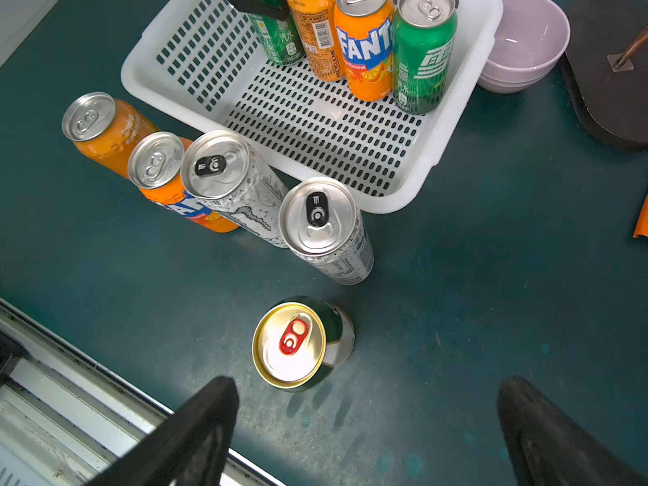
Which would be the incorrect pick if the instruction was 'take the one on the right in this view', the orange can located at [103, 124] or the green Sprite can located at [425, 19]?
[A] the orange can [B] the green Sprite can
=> A
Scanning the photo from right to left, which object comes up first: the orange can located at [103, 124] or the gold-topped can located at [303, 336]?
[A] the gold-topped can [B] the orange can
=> A
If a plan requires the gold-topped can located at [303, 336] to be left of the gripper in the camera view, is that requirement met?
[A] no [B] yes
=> B
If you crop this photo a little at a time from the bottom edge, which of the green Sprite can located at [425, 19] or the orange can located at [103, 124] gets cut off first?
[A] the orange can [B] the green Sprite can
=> A
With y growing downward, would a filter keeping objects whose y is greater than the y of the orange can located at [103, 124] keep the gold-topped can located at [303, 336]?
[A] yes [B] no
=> A
